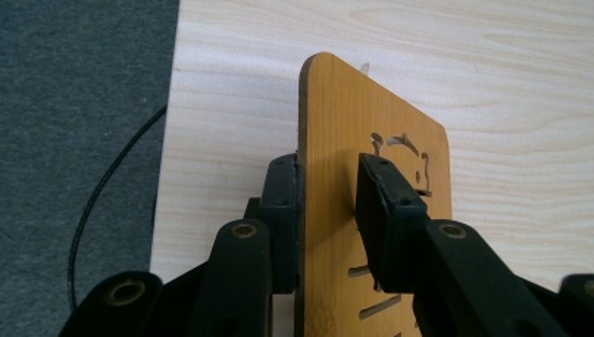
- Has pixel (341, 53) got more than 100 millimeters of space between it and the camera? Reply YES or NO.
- YES.
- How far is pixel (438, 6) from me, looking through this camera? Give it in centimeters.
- 21.8 centimeters.
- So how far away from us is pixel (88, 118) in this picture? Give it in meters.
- Roughly 0.776 meters.
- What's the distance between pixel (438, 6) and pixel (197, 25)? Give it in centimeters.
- My estimate is 16.2 centimeters.
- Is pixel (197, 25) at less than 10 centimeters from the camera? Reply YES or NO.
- NO.
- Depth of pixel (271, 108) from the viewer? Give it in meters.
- About 0.185 meters from the camera.
